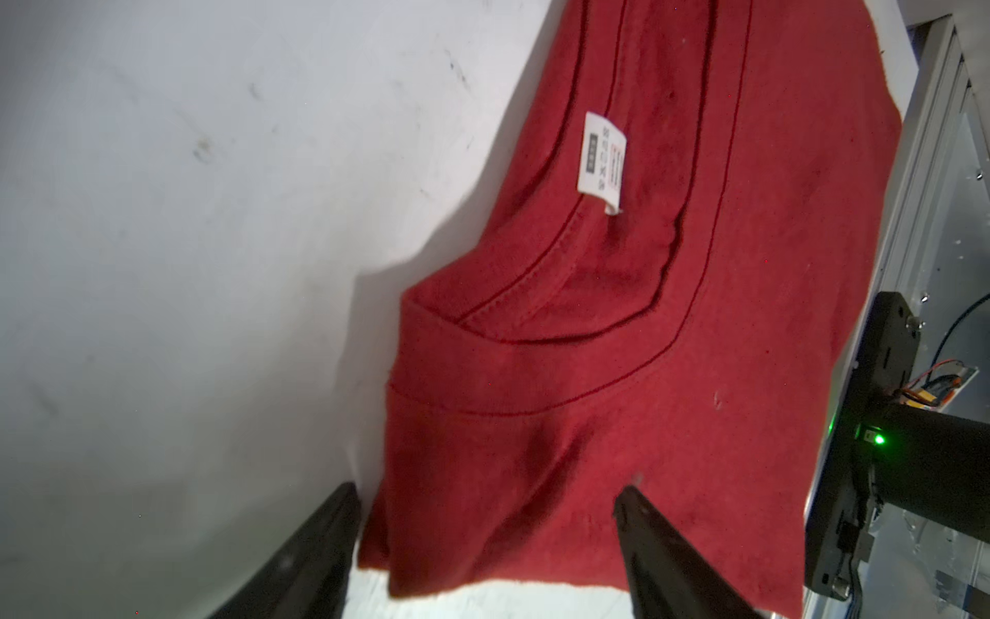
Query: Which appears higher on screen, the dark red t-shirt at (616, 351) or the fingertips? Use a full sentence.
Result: In the photo, the dark red t-shirt at (616, 351) appears higher than the fingertips.
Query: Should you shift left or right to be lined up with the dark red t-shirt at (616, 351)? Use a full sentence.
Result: The lateral correction needed for the dark red t-shirt is to the right.
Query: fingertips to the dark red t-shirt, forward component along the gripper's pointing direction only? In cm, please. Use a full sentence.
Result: Depth-wise, along the approach, the dark red t-shirt lies in front of the fingers by 3.6 centimetres.
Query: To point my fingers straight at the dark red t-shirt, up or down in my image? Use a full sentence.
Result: In the camera picture, the jaws need to travel toward the dark red t-shirt by going up.
